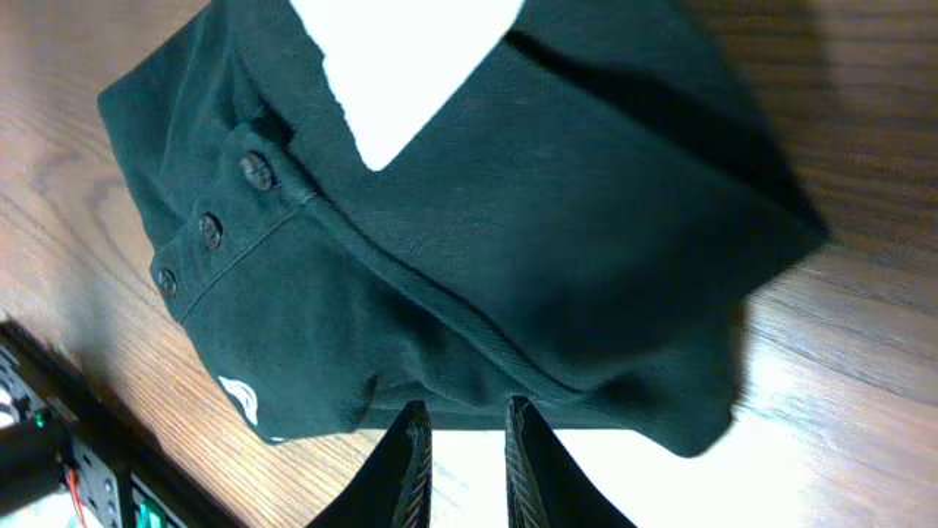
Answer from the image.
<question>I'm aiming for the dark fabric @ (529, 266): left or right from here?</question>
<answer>Right</answer>
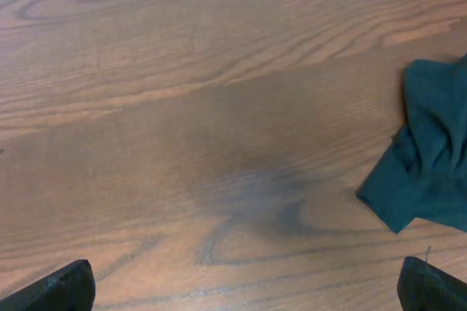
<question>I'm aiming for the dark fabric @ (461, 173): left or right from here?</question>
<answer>Right</answer>
